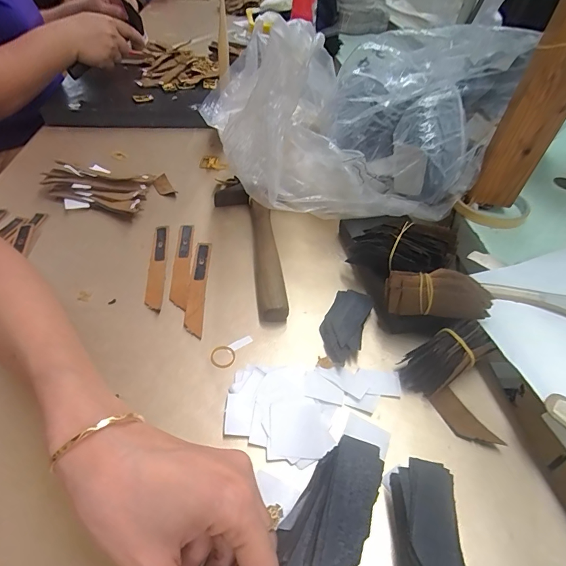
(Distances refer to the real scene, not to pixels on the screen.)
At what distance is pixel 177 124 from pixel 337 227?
1.135ft

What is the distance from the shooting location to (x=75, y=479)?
0.171 m

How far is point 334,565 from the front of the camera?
6.95 inches

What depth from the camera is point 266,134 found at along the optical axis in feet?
1.174

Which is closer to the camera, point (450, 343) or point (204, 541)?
point (204, 541)

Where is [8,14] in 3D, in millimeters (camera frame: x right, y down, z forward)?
(-423, -413, 578)

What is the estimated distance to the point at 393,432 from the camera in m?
0.275

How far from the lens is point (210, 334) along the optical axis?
0.326 metres

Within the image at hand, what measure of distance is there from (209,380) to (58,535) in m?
0.131

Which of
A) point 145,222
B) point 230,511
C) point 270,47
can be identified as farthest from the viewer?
point 145,222

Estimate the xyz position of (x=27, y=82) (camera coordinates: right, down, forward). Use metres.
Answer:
(-0.387, -0.302, 0.564)

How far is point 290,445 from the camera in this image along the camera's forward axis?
0.256 m

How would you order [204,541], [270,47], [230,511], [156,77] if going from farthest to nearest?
[156,77]
[270,47]
[204,541]
[230,511]

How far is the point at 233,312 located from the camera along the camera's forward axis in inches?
13.76

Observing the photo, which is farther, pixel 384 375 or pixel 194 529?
pixel 384 375

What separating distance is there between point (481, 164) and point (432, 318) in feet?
0.654

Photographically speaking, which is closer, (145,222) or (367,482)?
(367,482)

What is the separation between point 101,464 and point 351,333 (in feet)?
0.698

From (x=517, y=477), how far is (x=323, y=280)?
0.222 m

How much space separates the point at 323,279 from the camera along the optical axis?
1.270ft

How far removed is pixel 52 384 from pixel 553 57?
438 millimetres

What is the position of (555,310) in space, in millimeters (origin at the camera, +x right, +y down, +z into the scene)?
(230, 24, 323)

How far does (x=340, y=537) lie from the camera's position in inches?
7.22
